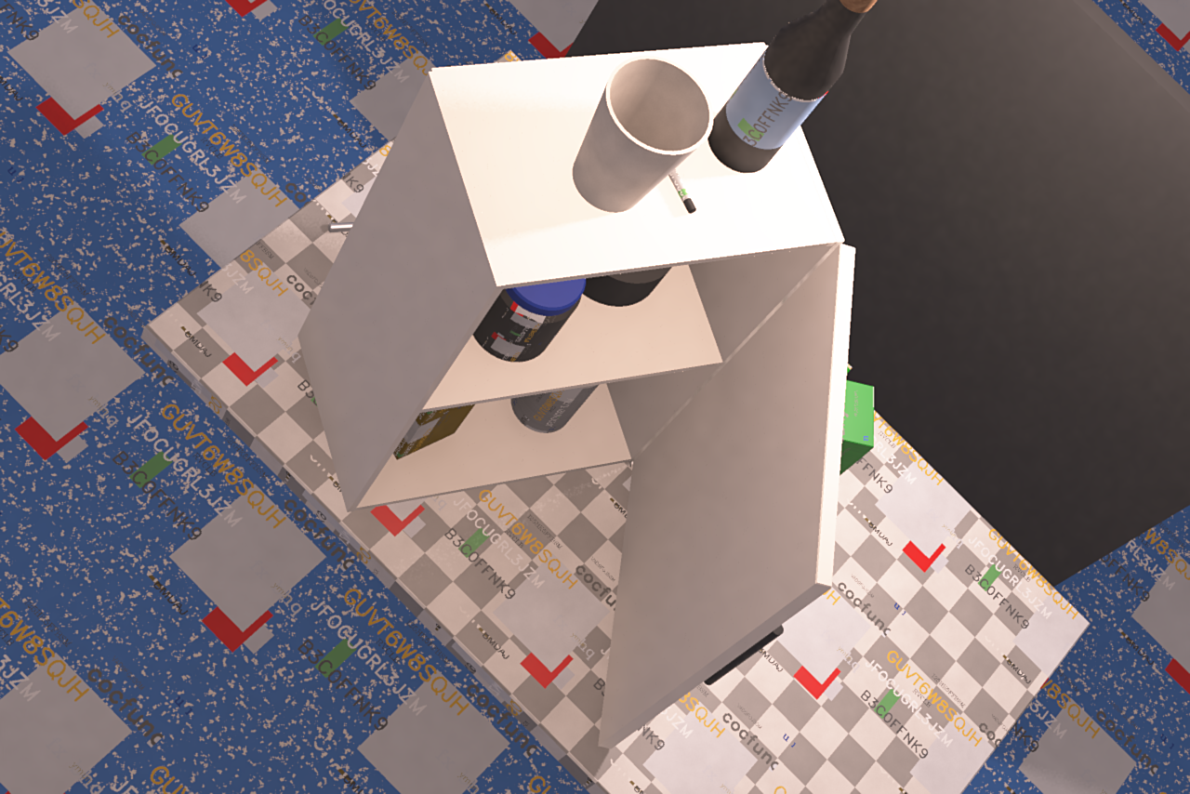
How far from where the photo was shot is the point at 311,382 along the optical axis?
6.477ft

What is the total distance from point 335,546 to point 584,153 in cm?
141.7

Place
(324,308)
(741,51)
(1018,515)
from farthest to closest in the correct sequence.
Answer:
(1018,515), (324,308), (741,51)

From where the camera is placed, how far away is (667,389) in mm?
1969

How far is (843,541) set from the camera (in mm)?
2121

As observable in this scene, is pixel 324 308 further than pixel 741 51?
Yes

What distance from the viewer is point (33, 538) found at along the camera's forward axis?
270.6 centimetres

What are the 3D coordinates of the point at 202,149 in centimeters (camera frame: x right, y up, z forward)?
(-61.1, 38.6, 305.3)

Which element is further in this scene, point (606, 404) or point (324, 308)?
point (606, 404)

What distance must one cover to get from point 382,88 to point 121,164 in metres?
0.462

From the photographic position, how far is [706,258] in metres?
1.601

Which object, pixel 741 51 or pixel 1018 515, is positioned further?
pixel 1018 515

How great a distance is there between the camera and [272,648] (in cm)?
276.1

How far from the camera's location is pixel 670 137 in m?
1.566

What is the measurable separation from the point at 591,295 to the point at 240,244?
1.302 metres

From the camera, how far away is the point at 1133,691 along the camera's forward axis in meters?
3.244

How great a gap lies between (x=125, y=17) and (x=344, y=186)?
1184mm

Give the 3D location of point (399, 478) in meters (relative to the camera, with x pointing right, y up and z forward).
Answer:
(-0.195, -0.081, 1.960)

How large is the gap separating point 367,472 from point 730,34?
2.595 feet

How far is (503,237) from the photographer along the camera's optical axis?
154.1 centimetres

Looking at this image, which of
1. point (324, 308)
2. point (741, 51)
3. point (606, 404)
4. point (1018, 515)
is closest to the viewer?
point (741, 51)

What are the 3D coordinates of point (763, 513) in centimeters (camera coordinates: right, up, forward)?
(14.3, -9.9, 165.8)

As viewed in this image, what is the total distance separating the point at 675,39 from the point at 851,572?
0.716m
